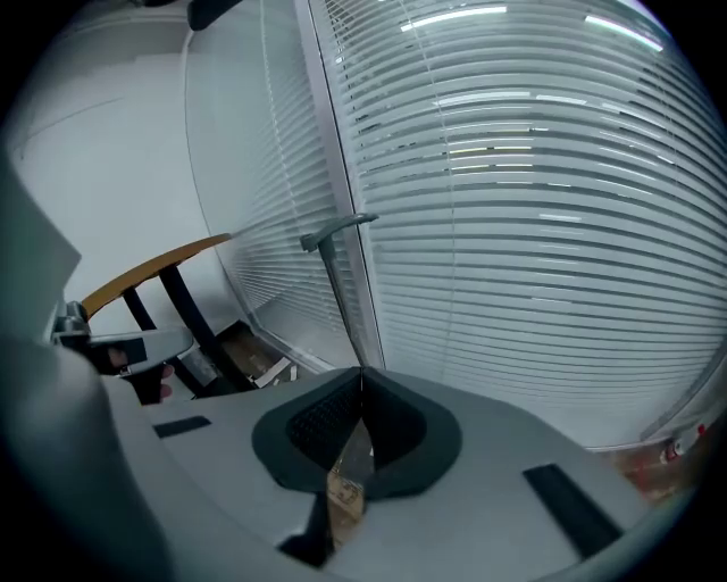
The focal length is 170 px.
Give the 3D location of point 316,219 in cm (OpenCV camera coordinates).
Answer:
(-10.9, -15.0, 36.4)

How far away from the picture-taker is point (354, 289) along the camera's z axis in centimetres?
38.8

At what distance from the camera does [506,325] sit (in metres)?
0.249

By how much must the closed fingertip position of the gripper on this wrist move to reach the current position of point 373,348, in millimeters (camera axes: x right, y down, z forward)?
(30, 114, 341)

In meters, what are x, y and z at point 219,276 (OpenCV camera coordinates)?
(-0.990, -0.068, 0.968)

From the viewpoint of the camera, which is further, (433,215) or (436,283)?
(436,283)

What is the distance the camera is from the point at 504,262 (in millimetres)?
212

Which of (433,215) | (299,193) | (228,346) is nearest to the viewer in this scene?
(433,215)

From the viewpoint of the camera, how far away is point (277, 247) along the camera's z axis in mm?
497

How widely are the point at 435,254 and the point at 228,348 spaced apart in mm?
1420

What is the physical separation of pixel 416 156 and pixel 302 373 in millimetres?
989

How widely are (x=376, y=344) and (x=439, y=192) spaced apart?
0.368m

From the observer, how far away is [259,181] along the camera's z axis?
0.402 metres

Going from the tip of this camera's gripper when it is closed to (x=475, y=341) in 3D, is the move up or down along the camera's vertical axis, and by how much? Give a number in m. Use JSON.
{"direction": "down", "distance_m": 0.055}

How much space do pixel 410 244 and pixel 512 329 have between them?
238 mm

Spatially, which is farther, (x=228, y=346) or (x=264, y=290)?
(x=228, y=346)

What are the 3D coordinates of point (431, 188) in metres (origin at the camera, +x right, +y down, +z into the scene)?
(0.097, -0.144, 0.221)

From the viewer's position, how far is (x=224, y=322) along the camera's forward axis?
1.058 metres

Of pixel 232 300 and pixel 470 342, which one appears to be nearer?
pixel 470 342

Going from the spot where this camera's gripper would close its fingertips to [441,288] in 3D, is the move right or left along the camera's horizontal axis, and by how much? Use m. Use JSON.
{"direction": "right", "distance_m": 0.142}

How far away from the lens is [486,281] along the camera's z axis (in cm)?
23.9

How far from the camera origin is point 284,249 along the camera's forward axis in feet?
1.586

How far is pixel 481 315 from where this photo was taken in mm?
268

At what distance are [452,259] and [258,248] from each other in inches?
24.78

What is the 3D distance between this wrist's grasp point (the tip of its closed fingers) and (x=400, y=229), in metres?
0.237

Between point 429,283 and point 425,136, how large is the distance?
23.3cm

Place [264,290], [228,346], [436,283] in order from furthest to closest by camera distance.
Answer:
[228,346]
[264,290]
[436,283]
